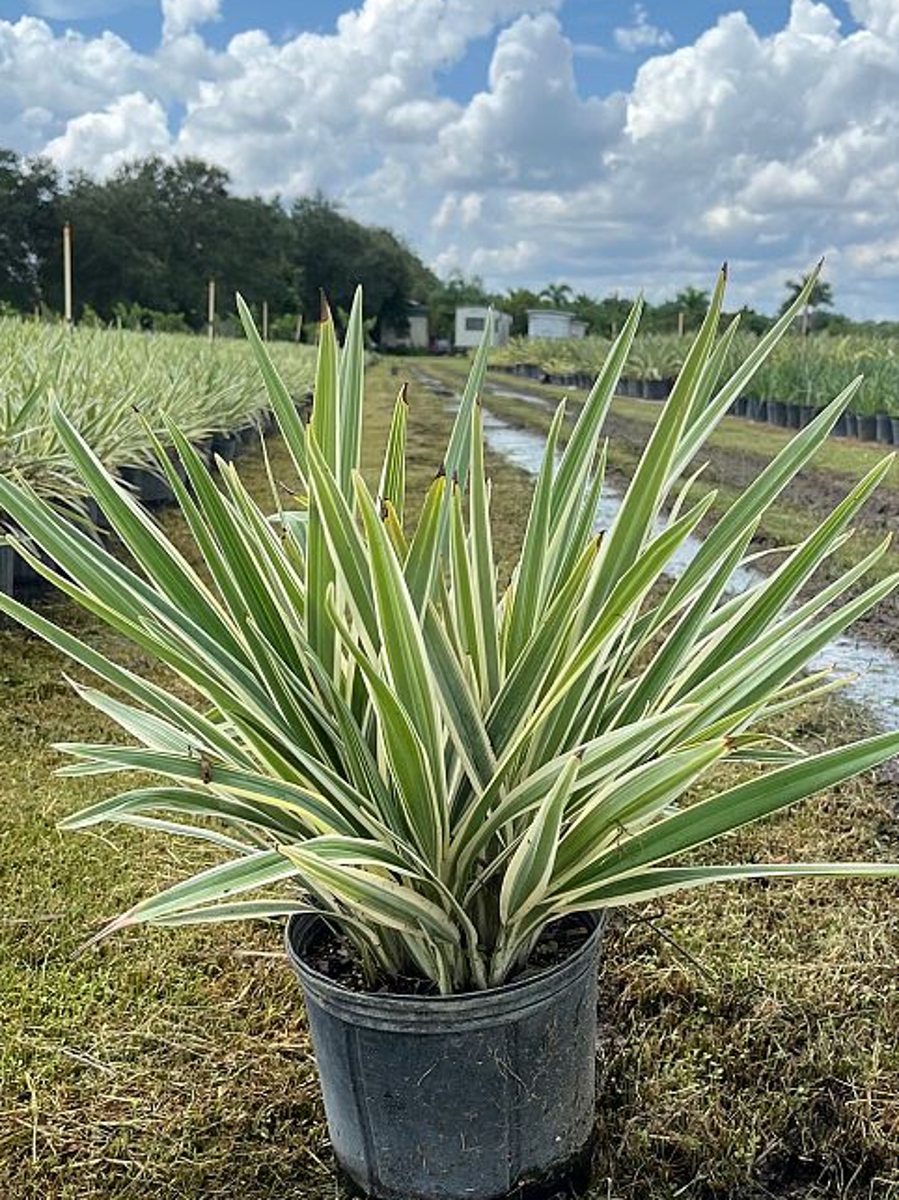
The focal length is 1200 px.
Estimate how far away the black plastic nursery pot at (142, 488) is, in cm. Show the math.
Opposite edges: (123, 465), (161, 509)
Real size: about 28.8 cm
Apparent size = sqrt((161 - 123)^2 + (509 - 465)^2) = 58 px
Distance from the camera = focal length * real size / apparent size = 1200 * 28.8 / 58 = 595.9 cm
